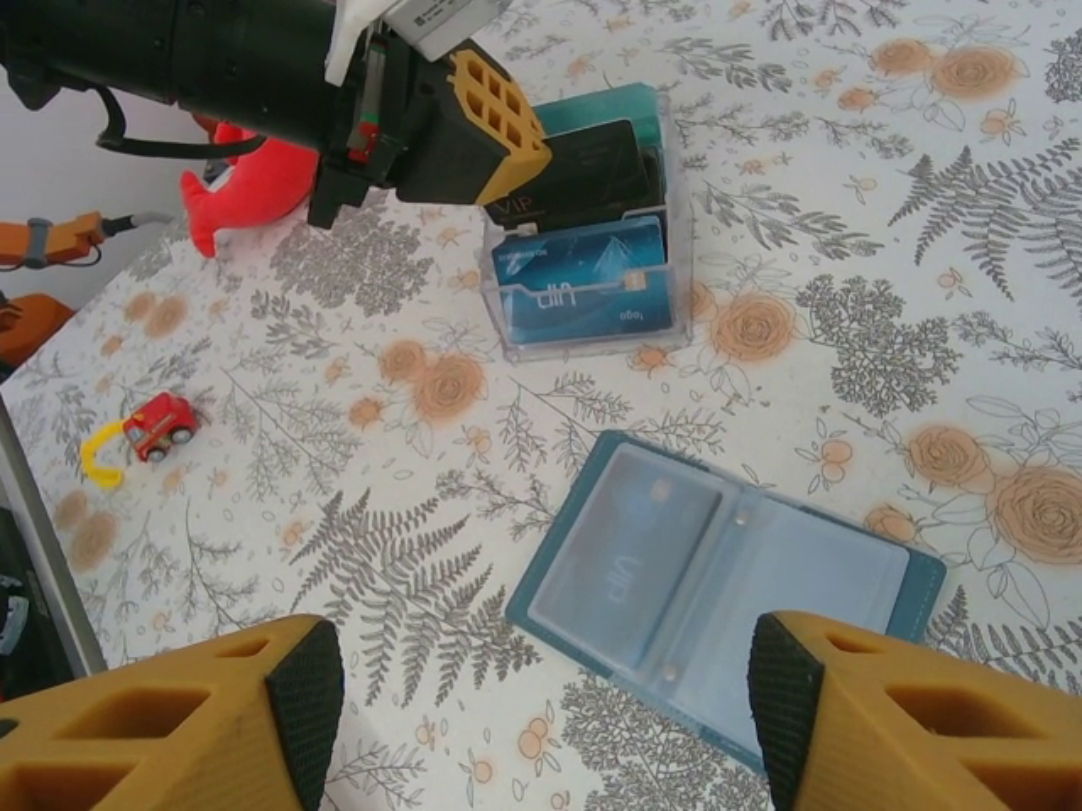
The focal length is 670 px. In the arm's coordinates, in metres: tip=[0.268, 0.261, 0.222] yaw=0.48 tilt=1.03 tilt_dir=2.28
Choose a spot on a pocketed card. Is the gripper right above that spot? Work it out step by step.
Pocketed card: pixel (629, 566)
Going straight down, the gripper lands at: (725, 739)
Error right in the picture ~ -0.032 m
Error up in the picture ~ 0.071 m
Picture right, in the arm's axes = (cos(yaw), sin(yaw)) = (cos(0.48), sin(0.48)) = (0.887, 0.462)
Picture up, in the arm's axes = (-sin(yaw), cos(yaw)) = (-0.462, 0.887)
Move = error right * picture right + error up * picture up = -0.032 * (0.887, 0.462) + 0.071 * (-0.462, 0.887) = (-0.061, 0.048) m
Goal = tip + move = (0.268, 0.261) + (-0.061, 0.048) = (0.207, 0.309) m
Distance to move = sqrt((-0.061)**2 + 0.048**2) = 0.078 m
Lined up (within 0.02 m)? 0.078 >= 0.02, so no
